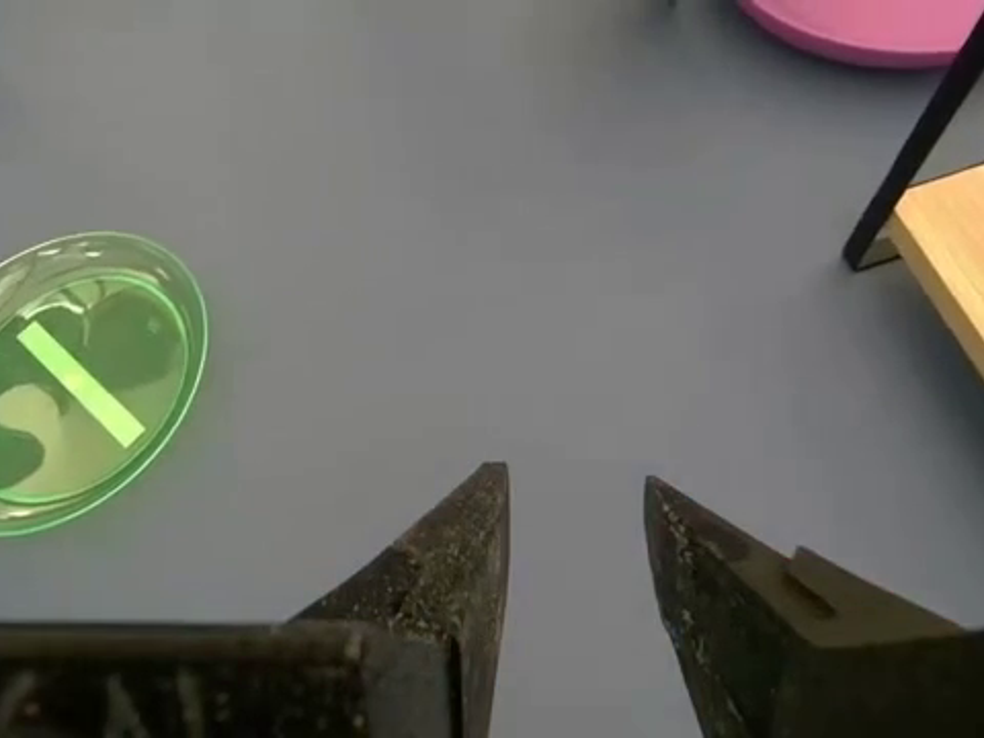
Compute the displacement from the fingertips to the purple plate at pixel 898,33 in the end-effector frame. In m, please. right: 0.195; up: 0.101; forward: 0.288
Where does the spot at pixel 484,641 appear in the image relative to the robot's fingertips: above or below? below
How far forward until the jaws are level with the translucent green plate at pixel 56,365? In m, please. 0.214
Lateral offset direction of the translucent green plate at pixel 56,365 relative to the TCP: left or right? left
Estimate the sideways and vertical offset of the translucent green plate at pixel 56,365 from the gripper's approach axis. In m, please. left: 0.234; down: 0.056
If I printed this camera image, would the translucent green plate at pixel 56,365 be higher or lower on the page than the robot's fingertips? higher
